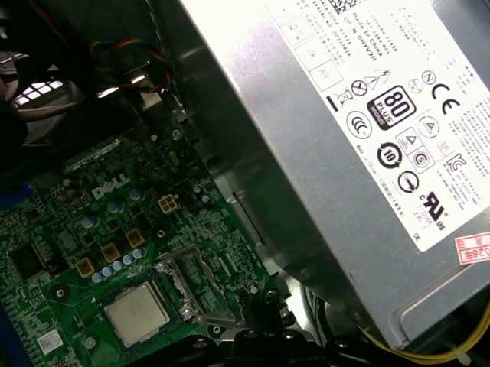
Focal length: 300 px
The width across the cpu works out to 3 centimeters.
The big grey box sits 8 centimeters from the camera.
The camera is separated from the cpu by 20 centimeters.
